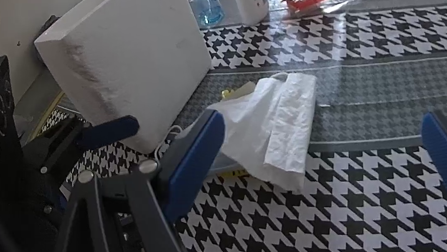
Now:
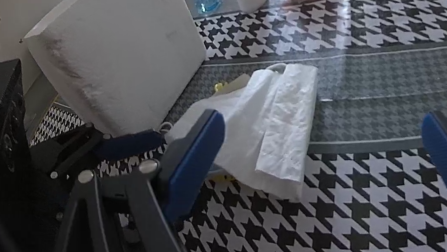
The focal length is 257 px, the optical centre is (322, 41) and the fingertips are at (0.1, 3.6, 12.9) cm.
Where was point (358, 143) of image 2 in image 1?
[353, 143]
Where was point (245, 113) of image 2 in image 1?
[254, 115]
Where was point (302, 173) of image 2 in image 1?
[304, 167]
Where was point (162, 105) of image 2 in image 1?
[172, 110]
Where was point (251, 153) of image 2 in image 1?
[259, 150]
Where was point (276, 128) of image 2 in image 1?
[281, 128]
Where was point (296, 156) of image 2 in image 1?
[299, 152]
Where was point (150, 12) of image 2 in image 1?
[162, 23]
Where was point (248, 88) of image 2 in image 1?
[255, 94]
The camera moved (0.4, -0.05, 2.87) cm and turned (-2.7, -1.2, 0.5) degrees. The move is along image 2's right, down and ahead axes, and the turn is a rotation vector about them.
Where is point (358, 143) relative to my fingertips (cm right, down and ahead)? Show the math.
Same point in image 1: (353, 143)
Lens distortion: small
With the camera's turn undone = (353, 143) rotated by (2.7, 1.2, -0.5) degrees = (359, 129)
Shift in y = 129 − 143 = -14 px
Pixels from centre = 129 − 41 = 88 px
Depth = (focal length × move down − pixels from centre × move ahead) ÷ shift = (257 × (-0.05) − 88 × 2.87) ÷ (-14) = (-12.85 − 252.56) ÷ (-14) = -265.41 ÷ (-14) = 19.0 cm
Right of the camera ≈ 2.8 cm
Down from the camera ≈ 8.1 cm
Offset = (right, down, depth) − fingertips = (2.8, 8.1, 19.0) − (0.1, 3.6, 12.9) = (2.7, 4.5, 6.1) cm
Between the fingers? no
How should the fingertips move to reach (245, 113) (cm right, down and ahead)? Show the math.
Same point in image 1: (254, 115)
Lens distortion: small
With the camera's turn undone = (254, 115) rotated by (2.7, 1.2, -0.5) degrees = (261, 102)
Shift in x = 261 − 245 = 16 px
Pixels from centre = 261 − 322 = -61 px
Depth = (focal length × move right − pixels from centre × move ahead) ÷ shift = (257 × 0.4 − (-61) × 2.87) ÷ 16 = (102.8 − (-175.07)) ÷ 16 = 277.87 ÷ 16 = 17.4 cm
Right of the camera ≈ -5.6 cm
Down from the camera ≈ 5.2 cm
Offset = (right, down, depth) − fingertips = (-5.6, 5.2, 17.4) − (0.1, 3.6, 12.9) = (-5.7, 1.6, 4.5) cm
Between the fingers? no
